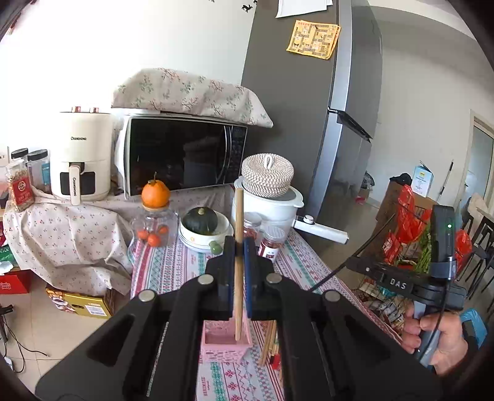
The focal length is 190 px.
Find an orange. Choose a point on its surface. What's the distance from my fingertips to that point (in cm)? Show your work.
Where the fingertips would meet: pixel (238, 243), depth ≈ 13.1 cm
Orange: pixel (155, 194), depth ≈ 46.8 cm
Forward = object depth - fingertip depth = 46.8 - 13.1 = 33.7 cm
Right of the fingertips ≈ -21.9 cm
Down from the fingertips ≈ -3.4 cm
Straight-line distance = sqrt(forward^2 + right^2 + down^2) = sqrt(33.7^2 + (-21.9)^2 + (-3.4)^2) = 40.3 cm
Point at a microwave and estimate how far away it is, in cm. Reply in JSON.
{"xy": [182, 157], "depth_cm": 60.2}
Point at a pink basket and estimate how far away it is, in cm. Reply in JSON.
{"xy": [222, 346], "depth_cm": 20.9}
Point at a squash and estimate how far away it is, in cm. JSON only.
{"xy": [200, 222], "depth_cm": 53.0}
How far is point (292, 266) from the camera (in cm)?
55.0
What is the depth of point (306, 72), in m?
0.655
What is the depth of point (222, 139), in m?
0.672
